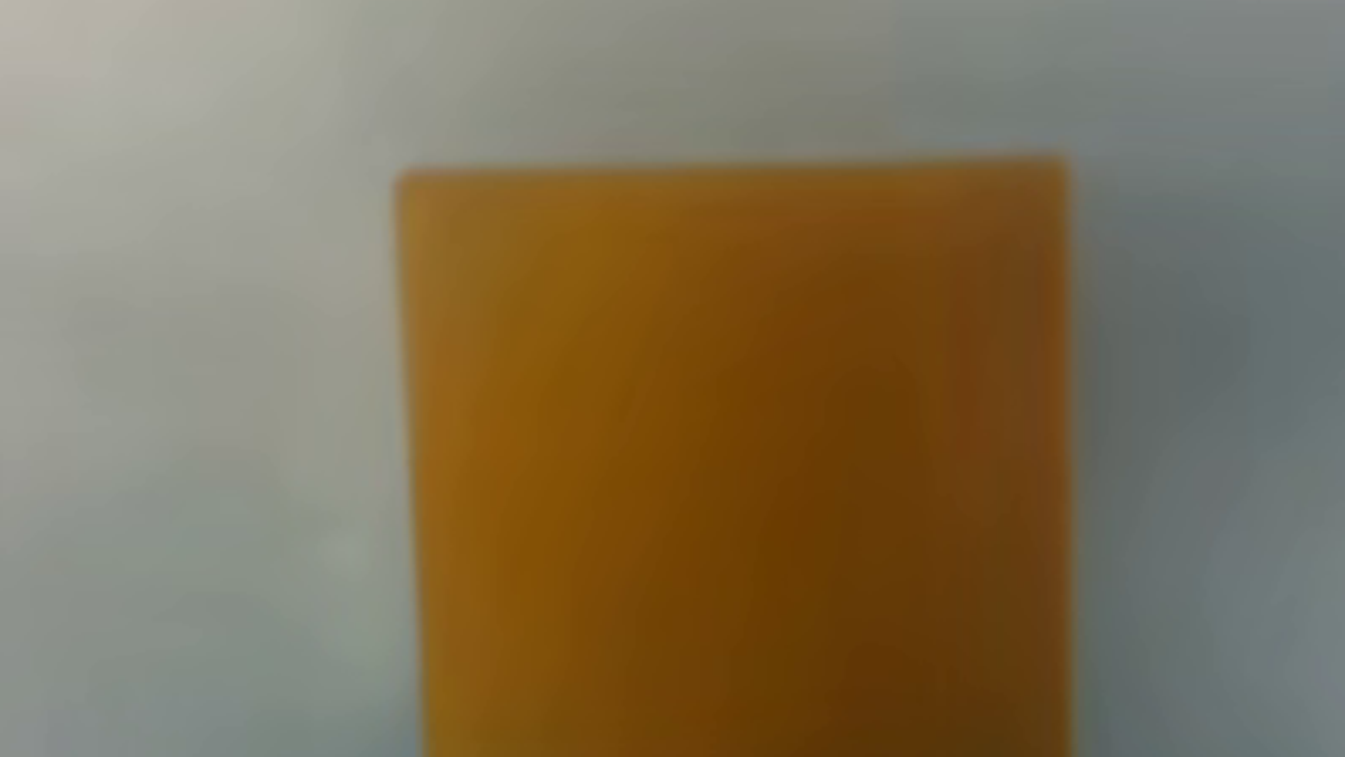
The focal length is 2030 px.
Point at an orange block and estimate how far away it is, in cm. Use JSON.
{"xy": [741, 417], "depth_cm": 13.1}
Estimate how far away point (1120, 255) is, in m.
0.163
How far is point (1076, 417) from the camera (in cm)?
16.6
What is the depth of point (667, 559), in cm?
13.2
